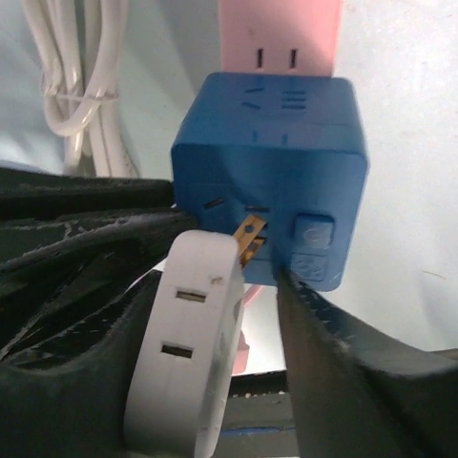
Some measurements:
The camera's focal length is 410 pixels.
1. In this photo, with respect to the white plug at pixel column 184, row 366, does the blue cube socket appear left or right?
Right
2. Is the gripper opening of 1.1 in wide enough to fit around the blue cube socket? (yes/no)
No
3. Which vertical direction in the image is the blue cube socket from the white plug? Answer up or down.
Up
